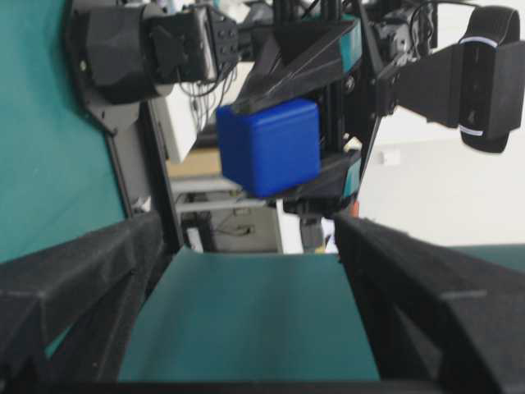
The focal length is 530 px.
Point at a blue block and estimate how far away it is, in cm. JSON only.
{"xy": [268, 147], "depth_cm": 24.9}
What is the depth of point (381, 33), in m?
0.368
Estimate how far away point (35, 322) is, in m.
0.083
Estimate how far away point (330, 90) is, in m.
0.306
